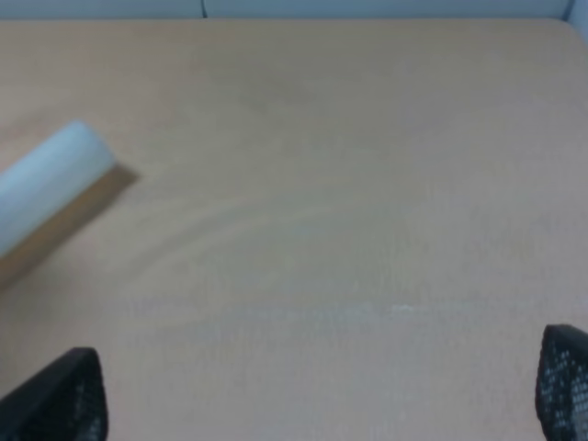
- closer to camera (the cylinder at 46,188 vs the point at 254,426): the point at 254,426
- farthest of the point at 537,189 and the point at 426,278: the point at 537,189
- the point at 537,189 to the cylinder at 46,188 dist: 15.3 inches
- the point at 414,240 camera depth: 17.0 inches
